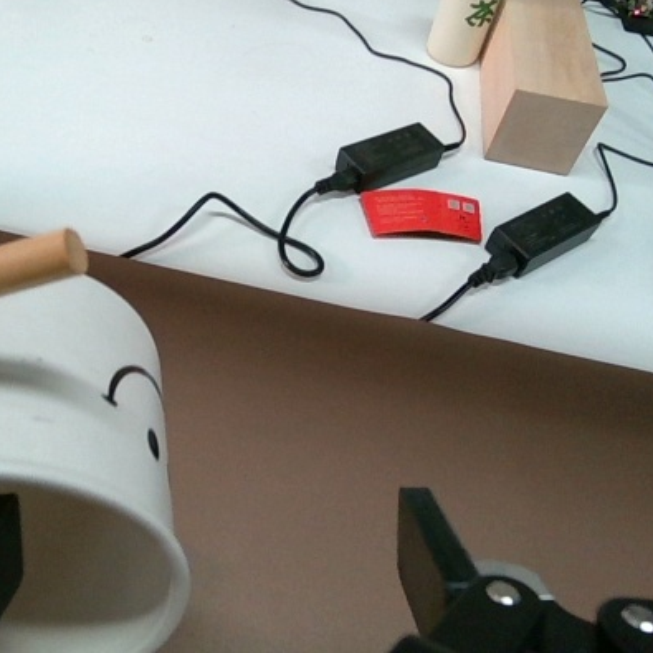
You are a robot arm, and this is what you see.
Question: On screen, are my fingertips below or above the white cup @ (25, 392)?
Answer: below

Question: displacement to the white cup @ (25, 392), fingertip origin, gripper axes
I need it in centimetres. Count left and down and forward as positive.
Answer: (+4.0, -3.5, -2.0)

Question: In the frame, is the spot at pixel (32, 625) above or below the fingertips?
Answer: below

